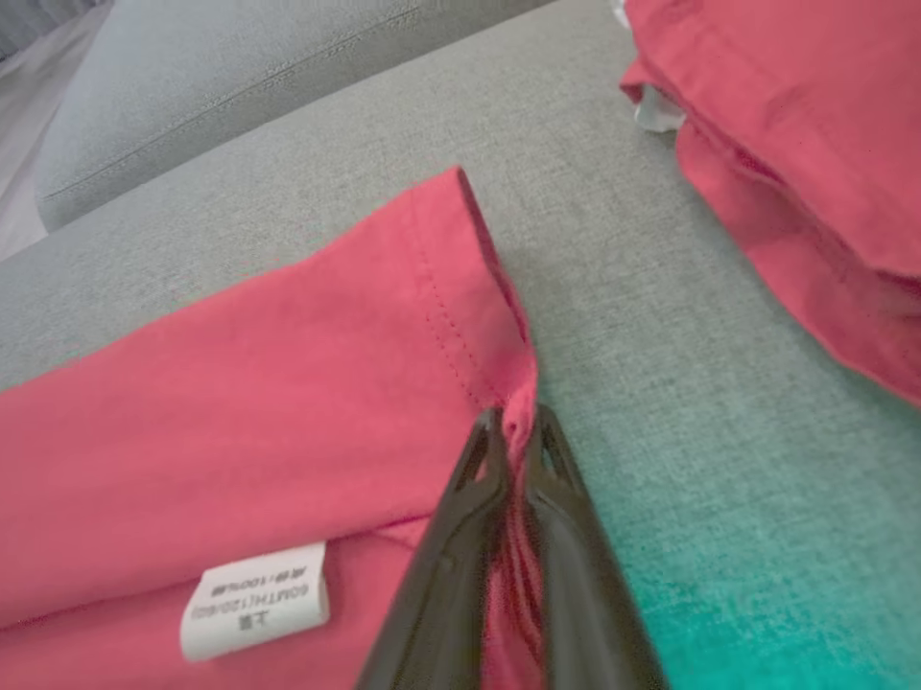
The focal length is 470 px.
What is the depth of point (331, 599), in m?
0.10
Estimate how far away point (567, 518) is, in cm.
7.2
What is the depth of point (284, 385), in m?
0.12
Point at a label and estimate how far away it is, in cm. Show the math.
Position in the image: (260, 600)
Opposite edges: (181, 621), (324, 581)
Span in the image = sqrt((324 - 181)**2 + (621 - 581)**2) = 148 px
Physical span ~ 3.0 cm
Distance = focal length * physical span / span in the image = 470 * 3.0 / 148 = 9.5 cm
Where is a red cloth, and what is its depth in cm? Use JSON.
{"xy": [251, 434], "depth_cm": 11.2}
